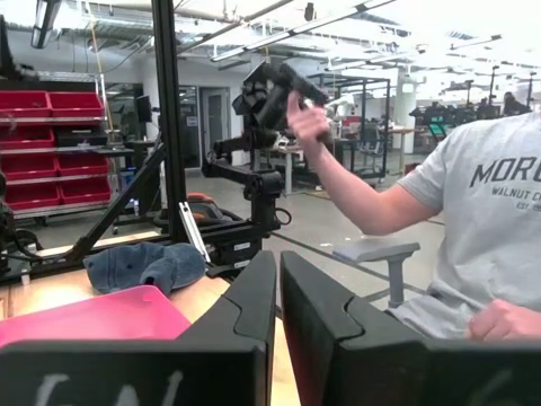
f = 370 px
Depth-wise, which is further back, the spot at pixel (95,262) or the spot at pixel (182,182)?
spot at pixel (182,182)
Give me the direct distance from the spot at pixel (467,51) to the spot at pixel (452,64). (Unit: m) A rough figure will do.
0.2
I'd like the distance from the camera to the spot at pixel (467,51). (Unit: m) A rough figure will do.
5.1
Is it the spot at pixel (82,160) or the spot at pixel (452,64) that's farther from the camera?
spot at pixel (452,64)
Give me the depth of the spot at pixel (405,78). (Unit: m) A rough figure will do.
5.3
